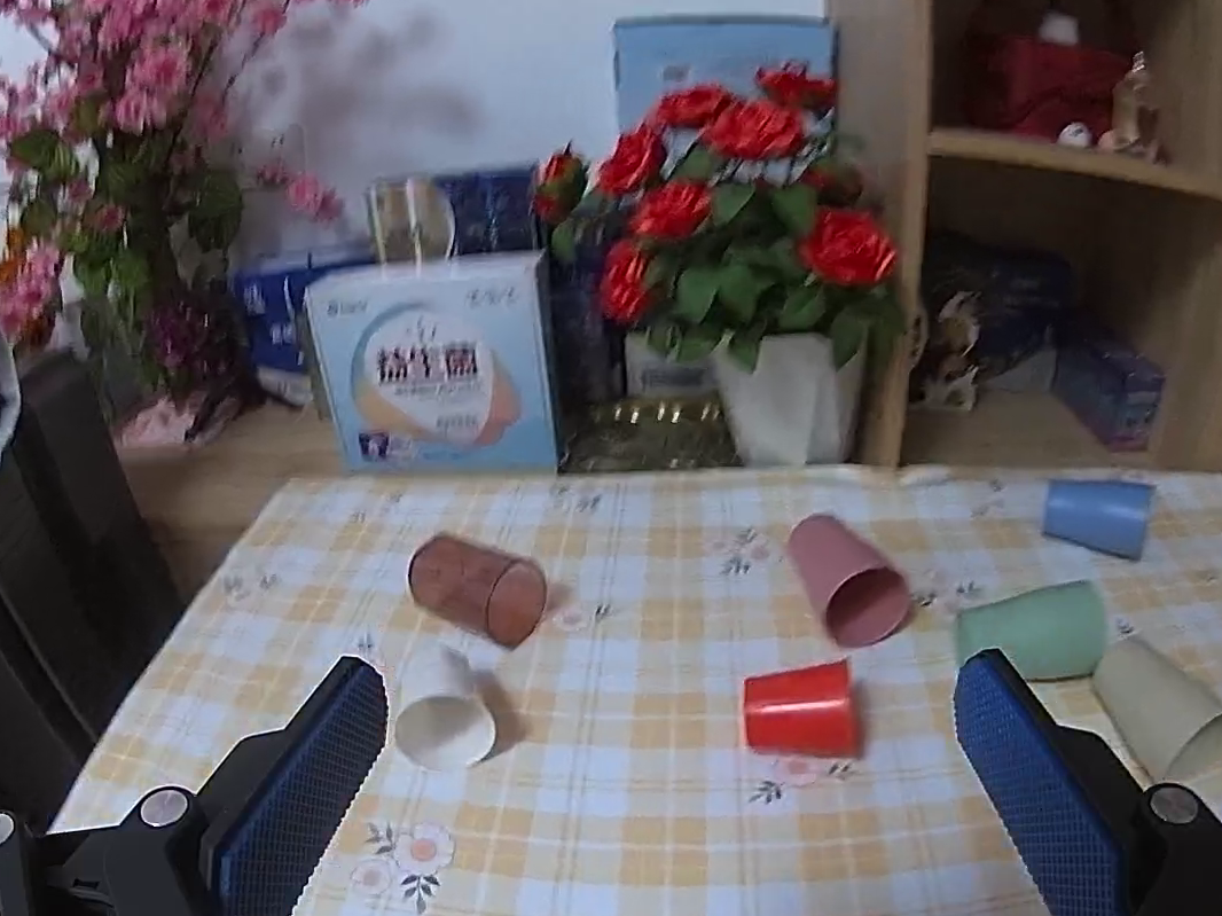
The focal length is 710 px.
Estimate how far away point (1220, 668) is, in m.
0.434
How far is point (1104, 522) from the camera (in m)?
0.561
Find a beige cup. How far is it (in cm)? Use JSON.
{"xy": [1170, 721], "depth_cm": 34.2}
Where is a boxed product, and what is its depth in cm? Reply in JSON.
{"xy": [431, 353], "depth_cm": 74.2}
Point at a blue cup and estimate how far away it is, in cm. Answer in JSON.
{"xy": [1094, 514], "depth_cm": 56.7}
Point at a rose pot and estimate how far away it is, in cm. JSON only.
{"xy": [794, 405], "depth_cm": 68.1}
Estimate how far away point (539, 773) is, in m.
0.416
